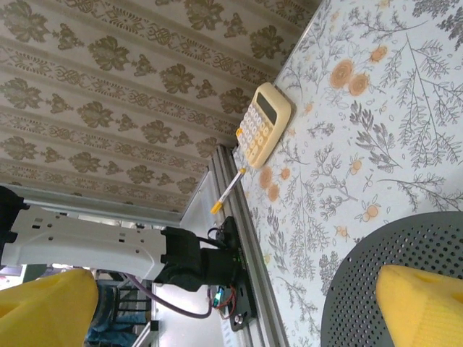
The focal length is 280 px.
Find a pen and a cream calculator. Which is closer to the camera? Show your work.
Pen: pixel (228, 191), depth ≈ 59.5 cm
Cream calculator: pixel (264, 129), depth ≈ 48.5 cm
Compare the depths: 48.5 < 59.5
Closer to the camera: cream calculator
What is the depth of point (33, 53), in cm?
50.7
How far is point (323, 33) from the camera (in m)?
0.438
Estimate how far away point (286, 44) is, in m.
0.580
